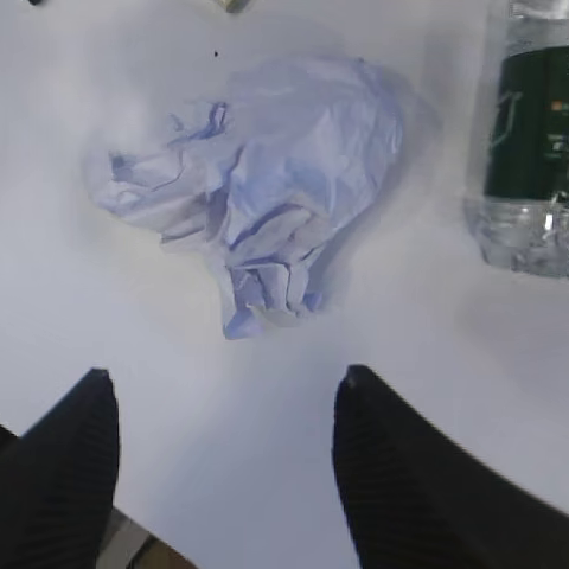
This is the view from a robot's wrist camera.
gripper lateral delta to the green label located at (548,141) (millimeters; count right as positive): +117
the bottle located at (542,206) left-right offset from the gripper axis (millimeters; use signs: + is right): +116
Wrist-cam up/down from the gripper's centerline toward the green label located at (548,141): up
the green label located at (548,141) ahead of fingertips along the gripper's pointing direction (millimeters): 104
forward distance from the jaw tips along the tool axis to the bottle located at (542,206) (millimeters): 96
